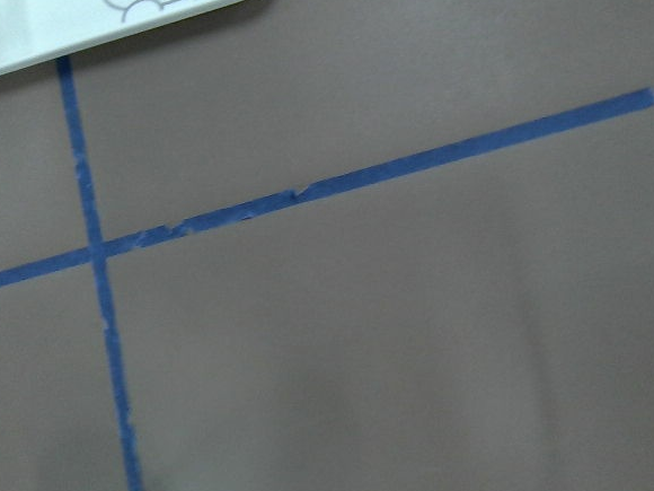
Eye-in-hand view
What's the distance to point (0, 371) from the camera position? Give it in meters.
0.328 meters
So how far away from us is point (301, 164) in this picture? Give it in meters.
0.301 meters
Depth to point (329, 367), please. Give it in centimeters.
28.9 centimeters
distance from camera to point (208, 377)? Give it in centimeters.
30.1 centimeters
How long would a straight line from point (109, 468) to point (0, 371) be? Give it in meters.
0.096 meters
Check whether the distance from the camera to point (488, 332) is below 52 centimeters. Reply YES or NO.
YES
